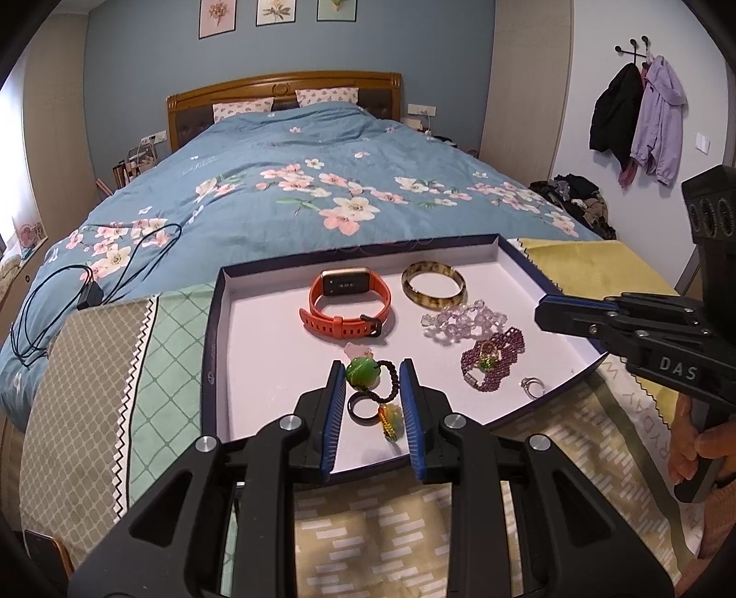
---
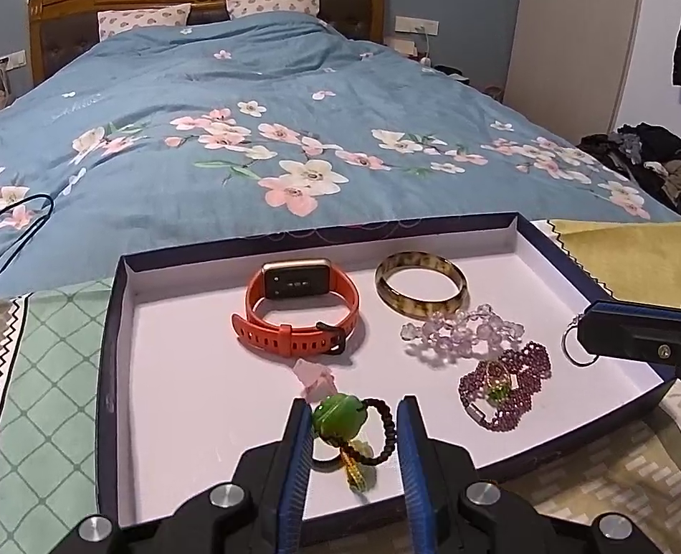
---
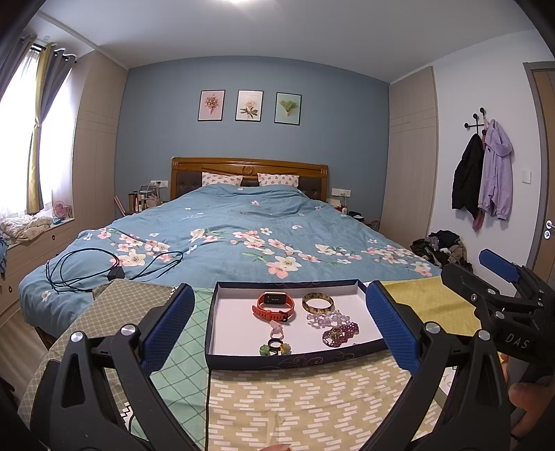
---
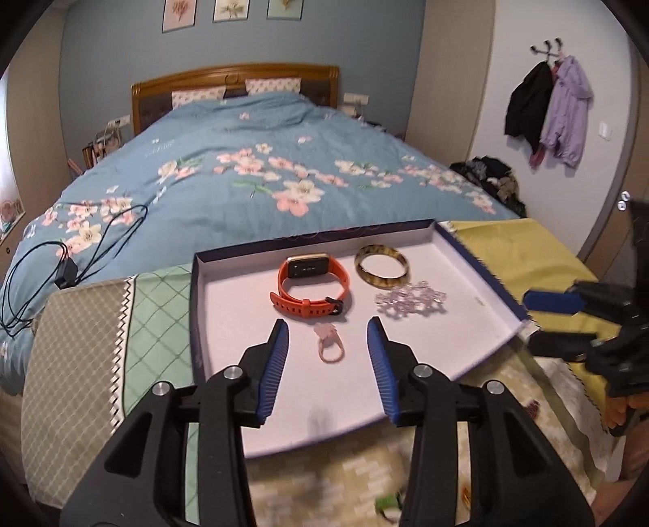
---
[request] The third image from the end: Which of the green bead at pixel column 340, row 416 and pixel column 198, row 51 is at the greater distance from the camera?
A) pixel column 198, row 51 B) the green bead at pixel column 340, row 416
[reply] A
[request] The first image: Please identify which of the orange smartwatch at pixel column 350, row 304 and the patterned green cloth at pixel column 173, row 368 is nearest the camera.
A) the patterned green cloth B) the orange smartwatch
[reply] A
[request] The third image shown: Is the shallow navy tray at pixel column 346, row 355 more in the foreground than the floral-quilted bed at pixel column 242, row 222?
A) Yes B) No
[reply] A
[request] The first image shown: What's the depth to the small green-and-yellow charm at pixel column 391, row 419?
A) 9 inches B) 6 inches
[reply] B
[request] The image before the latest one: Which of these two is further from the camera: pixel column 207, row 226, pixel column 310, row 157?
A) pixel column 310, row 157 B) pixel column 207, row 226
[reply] A
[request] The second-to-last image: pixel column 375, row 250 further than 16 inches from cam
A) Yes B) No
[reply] A
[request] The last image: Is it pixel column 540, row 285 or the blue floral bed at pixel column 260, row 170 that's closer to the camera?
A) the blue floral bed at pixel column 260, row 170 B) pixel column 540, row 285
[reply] B
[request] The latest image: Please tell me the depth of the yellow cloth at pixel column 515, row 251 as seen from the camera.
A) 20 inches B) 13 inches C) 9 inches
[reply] B
